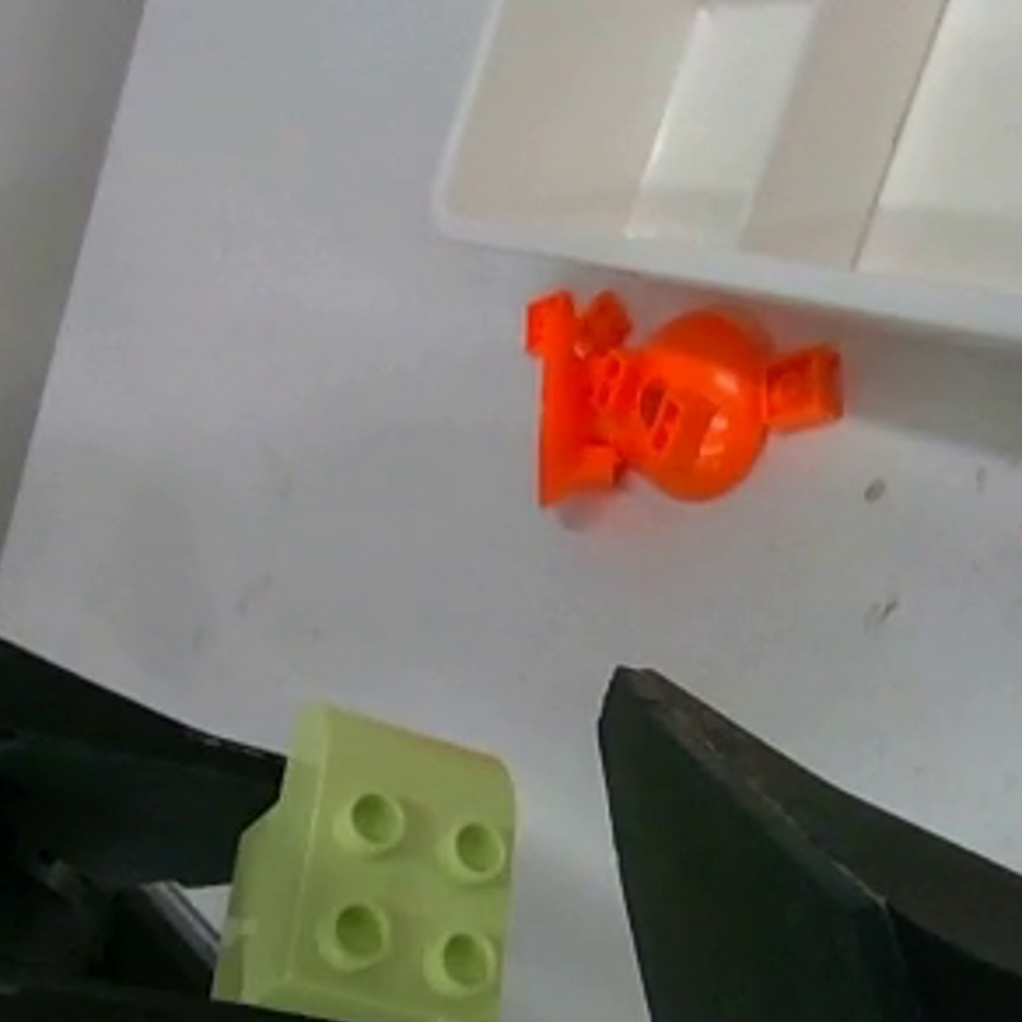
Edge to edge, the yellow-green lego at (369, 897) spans 4.1 cm.
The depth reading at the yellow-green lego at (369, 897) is 19.5 cm.
